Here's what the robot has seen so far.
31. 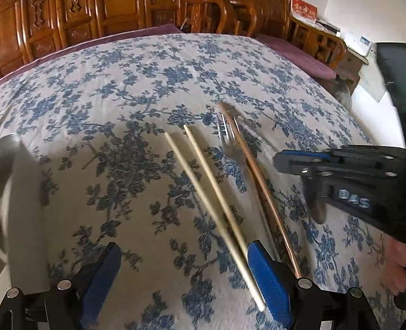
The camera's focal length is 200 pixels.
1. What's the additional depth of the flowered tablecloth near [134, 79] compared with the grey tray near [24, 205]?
0.180 m
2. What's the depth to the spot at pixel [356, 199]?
0.091 m
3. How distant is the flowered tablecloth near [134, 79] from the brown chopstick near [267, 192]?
0.259 m
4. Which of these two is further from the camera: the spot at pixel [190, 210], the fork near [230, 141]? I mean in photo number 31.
the fork near [230, 141]
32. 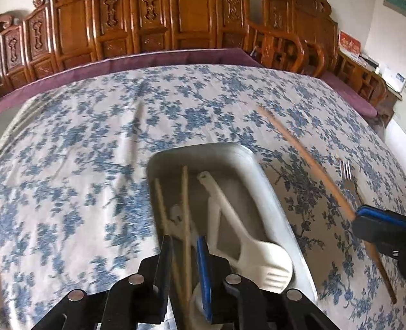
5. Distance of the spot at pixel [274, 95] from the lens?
0.454 m
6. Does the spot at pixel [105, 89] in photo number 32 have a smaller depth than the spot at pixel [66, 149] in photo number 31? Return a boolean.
false
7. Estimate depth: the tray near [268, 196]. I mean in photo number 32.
0.195 m
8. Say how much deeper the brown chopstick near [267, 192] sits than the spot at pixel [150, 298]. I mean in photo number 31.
0.062 m
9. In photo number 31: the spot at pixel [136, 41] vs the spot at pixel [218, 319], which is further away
the spot at pixel [136, 41]
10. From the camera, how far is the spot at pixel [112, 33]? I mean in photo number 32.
0.861 m
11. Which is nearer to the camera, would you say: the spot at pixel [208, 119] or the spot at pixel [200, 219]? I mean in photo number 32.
the spot at pixel [200, 219]
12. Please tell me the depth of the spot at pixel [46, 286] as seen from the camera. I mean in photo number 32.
0.138 m
